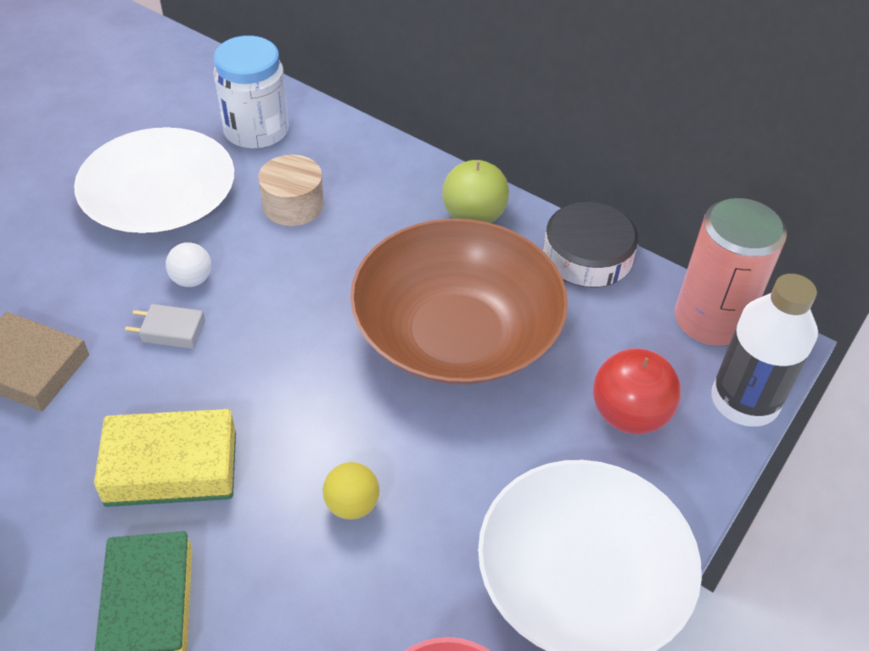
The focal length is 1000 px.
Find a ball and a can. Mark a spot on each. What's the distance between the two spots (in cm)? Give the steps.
Ball: pixel (188, 264), depth ≈ 87.6 cm
Can: pixel (728, 268), depth ≈ 80.0 cm
Offset in the image plane ≈ 45.3 cm
Depth offset = 87.6 − 80.0 = 7.6 cm
Straight-line distance = √(offset in the image plane² + depth offset²) = √(45.3² + 7.6²) = 45.9 cm
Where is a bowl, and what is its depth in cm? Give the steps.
Pixel: (458, 301)
Edge pixels: (350, 301), (567, 301)
Size in pixels = 567 − 350 = 217 px
Physical size ≈ 18.3 cm
Depth = focal length × physical size ÷ size in pixels = 1000 × 18.3 ÷ 217 = 84.3 cm
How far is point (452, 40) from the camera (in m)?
1.16
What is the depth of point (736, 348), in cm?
78.1
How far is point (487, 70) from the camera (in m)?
1.15
